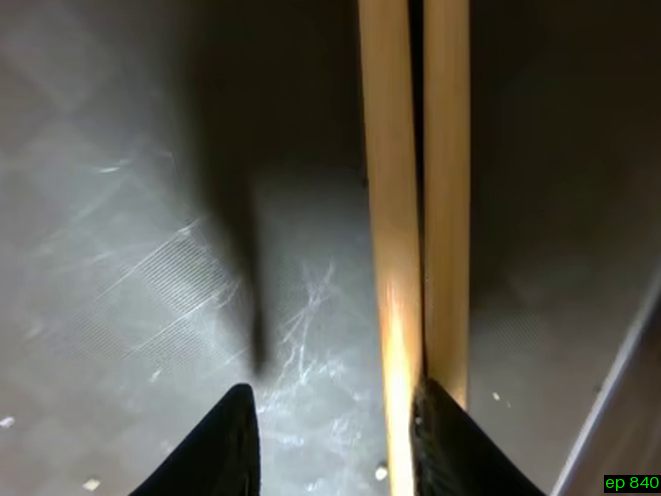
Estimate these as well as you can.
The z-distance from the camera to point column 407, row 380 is 10 centimeters.
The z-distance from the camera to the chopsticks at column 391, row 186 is 8 centimeters.
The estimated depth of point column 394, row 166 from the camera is 8 centimeters.
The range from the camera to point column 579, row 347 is 10 centimeters.
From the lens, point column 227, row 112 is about 8 centimeters away.
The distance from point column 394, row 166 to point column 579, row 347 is 5 centimeters.
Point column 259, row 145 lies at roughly 8 centimeters from the camera.
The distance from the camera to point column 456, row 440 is 7 centimeters.
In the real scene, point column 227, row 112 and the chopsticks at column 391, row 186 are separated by 3 centimeters, point to point.
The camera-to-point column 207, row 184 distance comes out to 9 centimeters.
